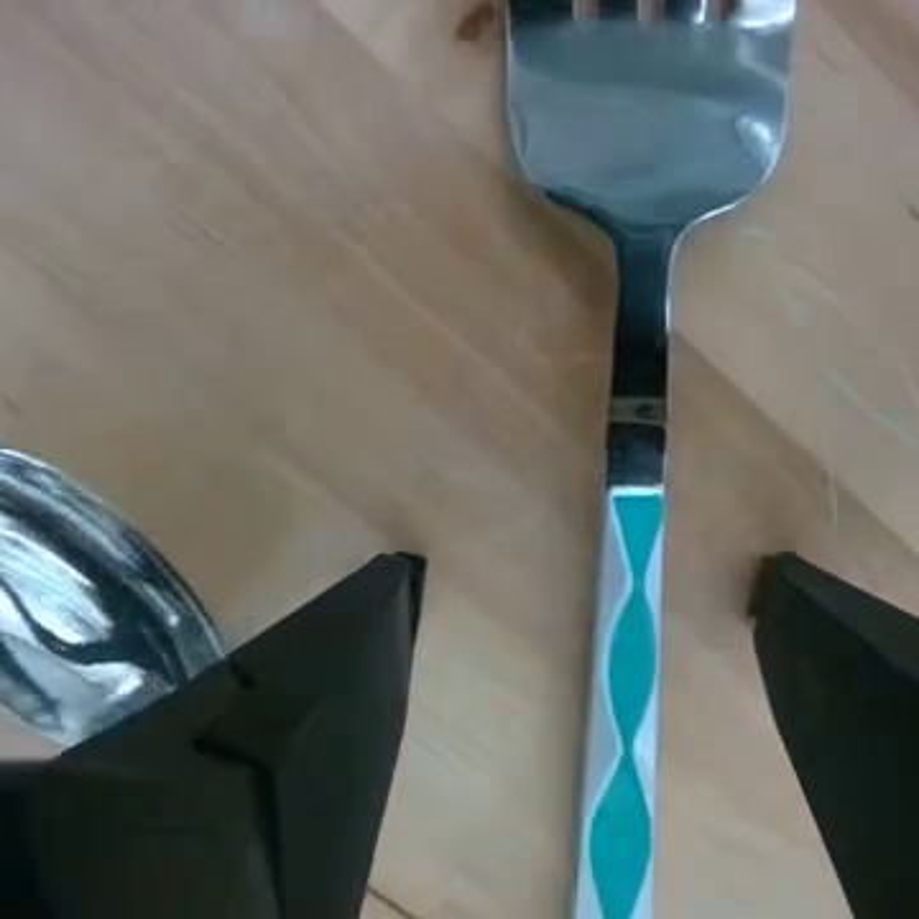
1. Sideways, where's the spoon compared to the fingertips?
Left: 3.0in
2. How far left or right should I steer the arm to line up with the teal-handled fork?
Right: 0.1in
